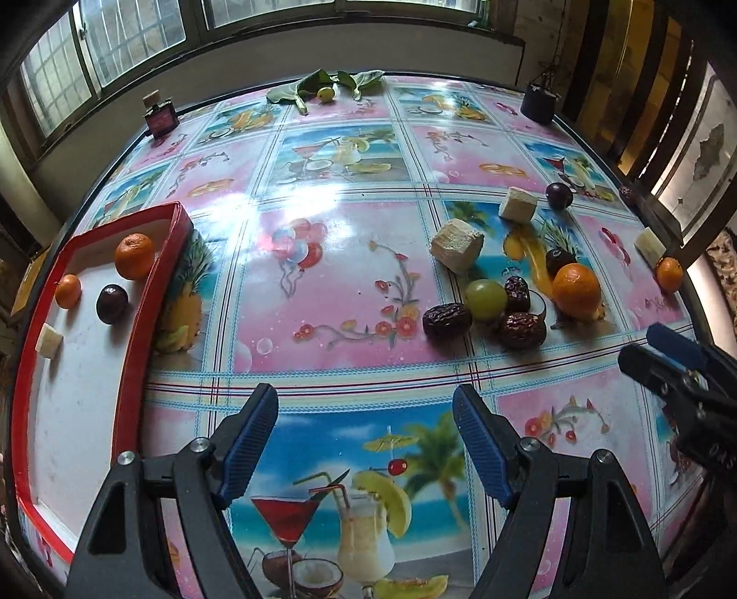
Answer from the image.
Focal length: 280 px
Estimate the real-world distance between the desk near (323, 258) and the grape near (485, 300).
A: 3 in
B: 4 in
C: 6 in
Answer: B
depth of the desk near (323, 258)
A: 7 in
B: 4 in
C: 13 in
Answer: A
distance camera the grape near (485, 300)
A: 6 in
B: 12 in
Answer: A
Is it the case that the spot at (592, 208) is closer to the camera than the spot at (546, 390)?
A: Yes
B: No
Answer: B
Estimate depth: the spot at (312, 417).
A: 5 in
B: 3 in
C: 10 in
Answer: A
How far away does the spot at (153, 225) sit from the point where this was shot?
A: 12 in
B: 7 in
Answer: B
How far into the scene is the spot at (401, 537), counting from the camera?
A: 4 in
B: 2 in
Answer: A
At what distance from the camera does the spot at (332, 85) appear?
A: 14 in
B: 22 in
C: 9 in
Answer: A
